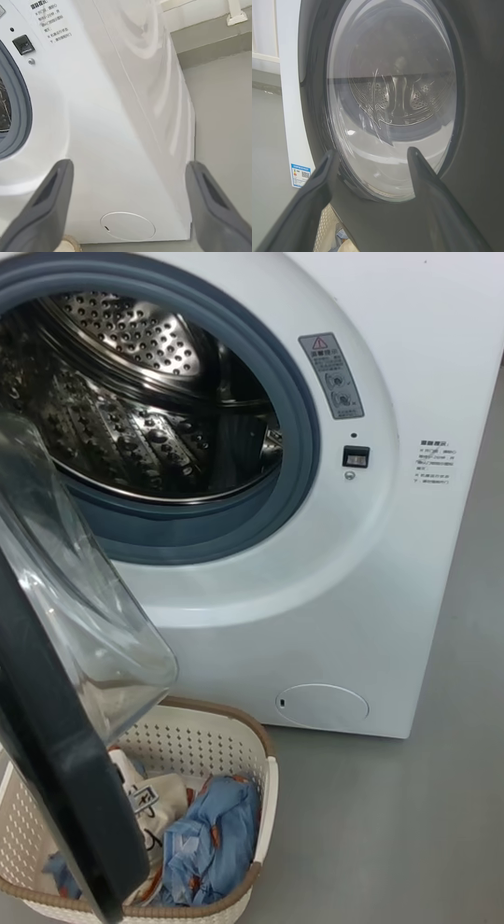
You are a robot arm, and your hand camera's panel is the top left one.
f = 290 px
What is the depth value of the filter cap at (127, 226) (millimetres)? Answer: 535mm
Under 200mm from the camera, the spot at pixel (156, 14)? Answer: no
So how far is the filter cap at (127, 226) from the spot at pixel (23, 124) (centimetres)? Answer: 27.1cm
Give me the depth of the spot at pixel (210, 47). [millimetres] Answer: 1022mm
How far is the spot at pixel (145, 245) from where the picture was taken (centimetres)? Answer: 57.9cm
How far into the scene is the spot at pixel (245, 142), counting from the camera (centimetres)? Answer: 69.1cm
